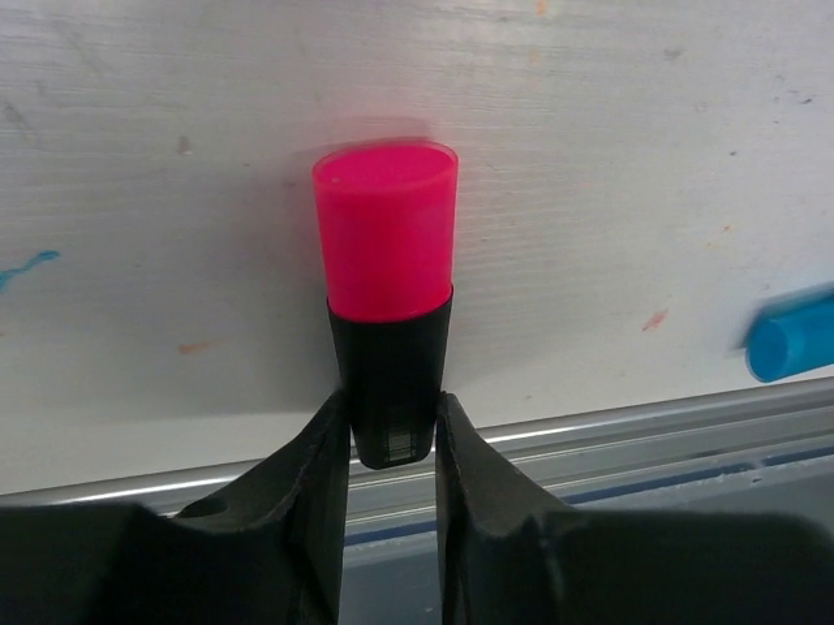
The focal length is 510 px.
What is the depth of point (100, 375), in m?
0.124
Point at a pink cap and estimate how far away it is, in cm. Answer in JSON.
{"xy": [386, 195], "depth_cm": 8.8}
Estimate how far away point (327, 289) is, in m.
0.111
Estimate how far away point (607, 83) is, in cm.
9.9
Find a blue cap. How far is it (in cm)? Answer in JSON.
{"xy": [789, 341], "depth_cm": 16.0}
